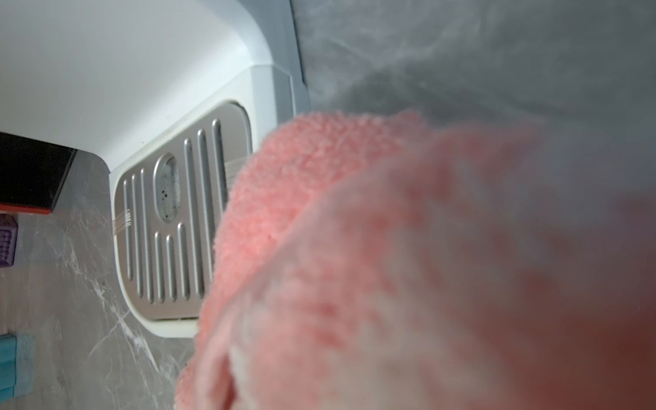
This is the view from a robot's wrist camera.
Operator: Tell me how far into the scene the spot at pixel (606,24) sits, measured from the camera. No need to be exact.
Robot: 0.08 metres
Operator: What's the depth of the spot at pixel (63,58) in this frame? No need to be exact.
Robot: 0.10 metres
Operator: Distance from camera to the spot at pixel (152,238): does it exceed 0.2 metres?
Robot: No
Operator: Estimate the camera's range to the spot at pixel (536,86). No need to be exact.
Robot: 0.08 metres
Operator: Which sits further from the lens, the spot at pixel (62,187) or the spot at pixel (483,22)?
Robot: The spot at pixel (62,187)
